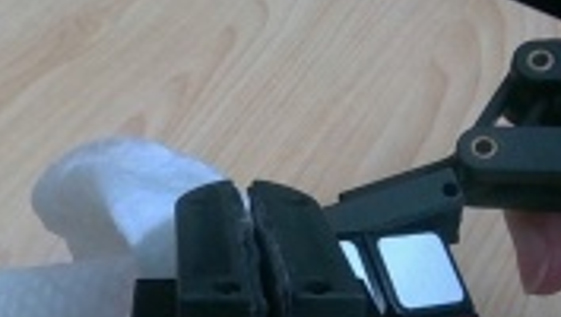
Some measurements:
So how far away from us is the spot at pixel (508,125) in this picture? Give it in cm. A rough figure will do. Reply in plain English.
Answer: Maybe 16 cm.
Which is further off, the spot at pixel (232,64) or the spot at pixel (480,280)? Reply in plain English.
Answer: I think the spot at pixel (232,64).
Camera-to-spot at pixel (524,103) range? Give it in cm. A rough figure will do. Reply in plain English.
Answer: The depth is 15 cm.
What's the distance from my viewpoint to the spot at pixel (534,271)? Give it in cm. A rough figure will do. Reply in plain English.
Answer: The spot at pixel (534,271) sits about 16 cm away.
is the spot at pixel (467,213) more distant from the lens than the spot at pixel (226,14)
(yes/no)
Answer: no
